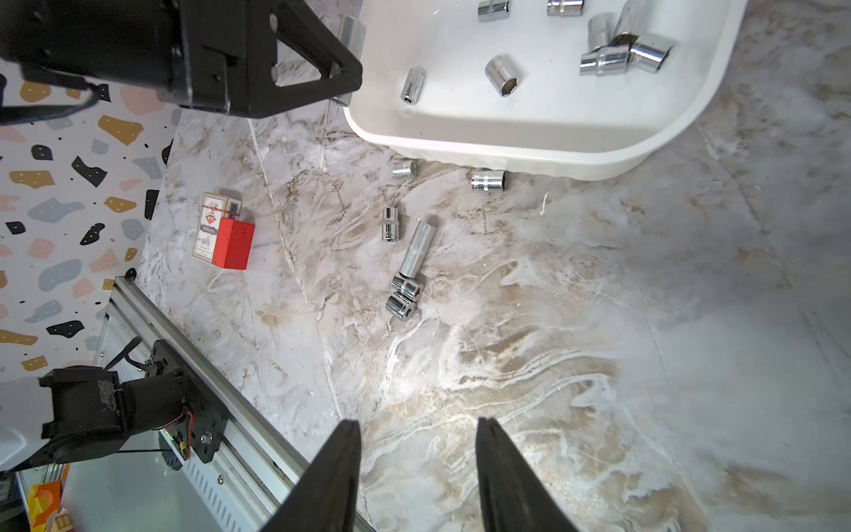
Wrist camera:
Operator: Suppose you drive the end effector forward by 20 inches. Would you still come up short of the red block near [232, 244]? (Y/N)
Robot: N
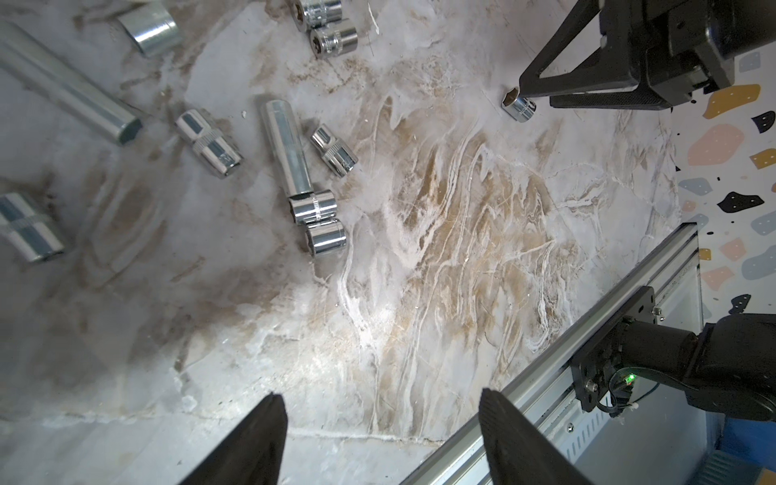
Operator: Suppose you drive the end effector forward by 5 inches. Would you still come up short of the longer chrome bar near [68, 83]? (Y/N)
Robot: N
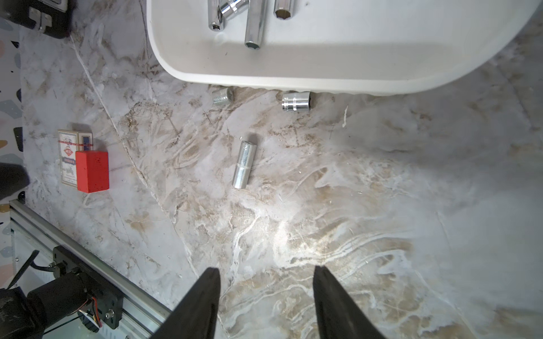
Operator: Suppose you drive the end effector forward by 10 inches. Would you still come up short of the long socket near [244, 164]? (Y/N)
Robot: N
